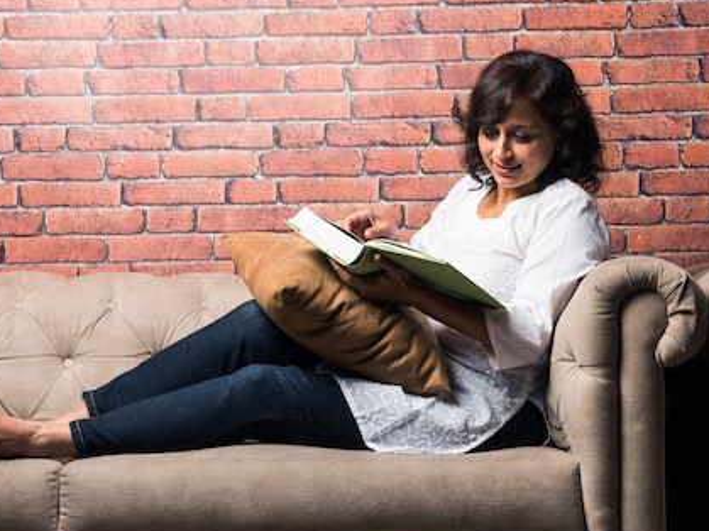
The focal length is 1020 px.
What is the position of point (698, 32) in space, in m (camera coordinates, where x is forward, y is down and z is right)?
(2.73, -0.62, 0.92)

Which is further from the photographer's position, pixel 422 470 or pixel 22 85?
pixel 22 85

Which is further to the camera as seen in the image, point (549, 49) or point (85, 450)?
point (549, 49)

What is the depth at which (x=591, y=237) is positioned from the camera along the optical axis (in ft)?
6.39

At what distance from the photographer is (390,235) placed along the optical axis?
2258mm

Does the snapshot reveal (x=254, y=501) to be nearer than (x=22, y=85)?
Yes

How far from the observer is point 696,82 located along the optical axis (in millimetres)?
2732

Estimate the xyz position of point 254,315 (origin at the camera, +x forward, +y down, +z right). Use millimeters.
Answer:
(2045, 100, -199)

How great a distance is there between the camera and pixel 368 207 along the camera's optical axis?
279cm

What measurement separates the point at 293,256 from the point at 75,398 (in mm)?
834

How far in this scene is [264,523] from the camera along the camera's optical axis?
1731mm

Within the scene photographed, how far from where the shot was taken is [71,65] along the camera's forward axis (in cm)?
279

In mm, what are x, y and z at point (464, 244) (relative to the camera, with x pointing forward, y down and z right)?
(2097, -43, 226)

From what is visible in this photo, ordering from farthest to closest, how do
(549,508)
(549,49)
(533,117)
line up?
(549,49)
(533,117)
(549,508)

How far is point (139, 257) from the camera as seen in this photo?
2.79 m

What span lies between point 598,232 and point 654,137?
89cm

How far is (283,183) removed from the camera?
2781 millimetres

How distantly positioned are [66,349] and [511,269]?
3.69ft

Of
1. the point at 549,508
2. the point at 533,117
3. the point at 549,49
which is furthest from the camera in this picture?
the point at 549,49

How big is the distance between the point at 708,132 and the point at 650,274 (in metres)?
1.15

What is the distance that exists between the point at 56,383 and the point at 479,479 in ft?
3.84

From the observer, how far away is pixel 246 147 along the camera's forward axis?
9.14 ft

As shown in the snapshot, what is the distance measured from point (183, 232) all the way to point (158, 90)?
39 cm
